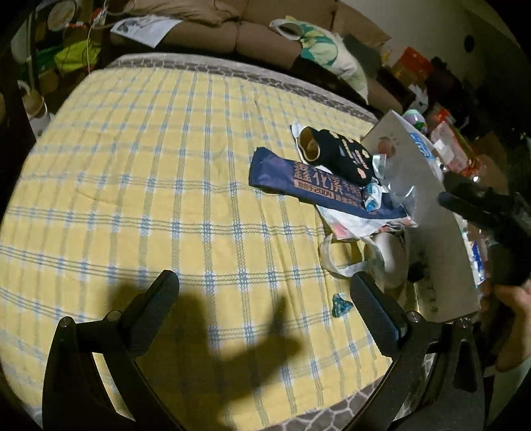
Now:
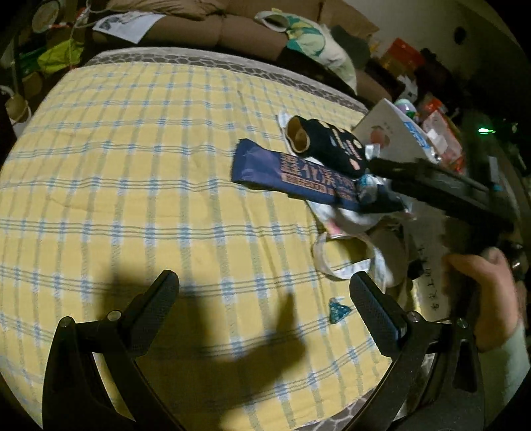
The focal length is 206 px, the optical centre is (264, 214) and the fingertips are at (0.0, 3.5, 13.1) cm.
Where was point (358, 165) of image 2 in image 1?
[365, 174]
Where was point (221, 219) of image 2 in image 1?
[239, 218]
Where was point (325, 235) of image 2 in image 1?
[331, 236]
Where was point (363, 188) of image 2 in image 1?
[368, 195]
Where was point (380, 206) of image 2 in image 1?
[384, 212]
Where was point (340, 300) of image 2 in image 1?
[342, 296]
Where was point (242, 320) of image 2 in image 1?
[255, 307]
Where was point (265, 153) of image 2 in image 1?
[279, 161]
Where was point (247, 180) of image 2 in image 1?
[263, 184]
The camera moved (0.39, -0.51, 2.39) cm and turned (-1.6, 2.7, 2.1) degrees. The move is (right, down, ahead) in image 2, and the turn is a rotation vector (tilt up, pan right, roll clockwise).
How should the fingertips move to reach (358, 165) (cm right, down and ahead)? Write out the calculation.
In image 1: (365, 174)
Lens distortion: too large to triangulate
Depth by eye ≈ 28.4 cm
Right of the camera ≈ 14.4 cm
Down from the camera ≈ -7.4 cm
From the fingertips = (right, down, depth) - fingertips = (14.4, -7.4, 28.4) - (0.0, 3.5, 13.1) = (14.4, -10.9, 15.3) cm
Would closing now pinch that exact spot? no
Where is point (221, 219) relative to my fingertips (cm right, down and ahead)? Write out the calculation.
In image 1: (239, 218)
Lens distortion: small
Corrected for the turn = (239, 218) rotated by (1.6, -2.7, -2.1) degrees = (229, 213)
Shift in x = 229 - 221 = 8 px, too small to triangulate
Depth by eye ≈ 17.5 cm
Right of the camera = (x - centre x) · depth / focal length = (221 - 264) · 17.5 / 206 = -3.7 cm
Down from the camera = (y - centre y) · depth / focal length = (219 - 214) · 17.5 / 206 = 0.4 cm
From the fingertips = (right, down, depth) - fingertips = (-3.7, 0.4, 17.5) - (0.0, 3.5, 13.1) = (-3.7, -3.1, 4.4) cm
Would closing now pinch that exact spot? no
